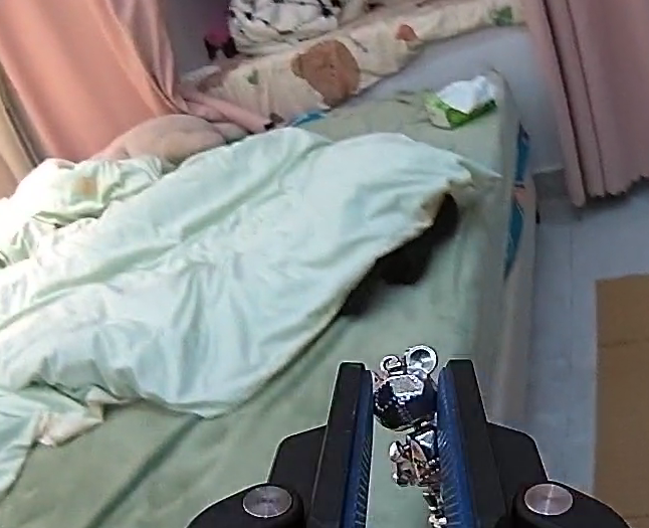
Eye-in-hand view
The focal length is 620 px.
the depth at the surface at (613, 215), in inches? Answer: Roughly 64.0in
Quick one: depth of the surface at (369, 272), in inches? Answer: Roughly 34.5in
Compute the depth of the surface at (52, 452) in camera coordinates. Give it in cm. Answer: Roughly 84.1cm
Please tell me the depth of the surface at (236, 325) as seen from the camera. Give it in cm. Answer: Roughly 87.9cm
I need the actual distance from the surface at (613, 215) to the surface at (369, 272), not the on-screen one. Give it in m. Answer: Roughly 1.076m
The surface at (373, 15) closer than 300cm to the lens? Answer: Yes
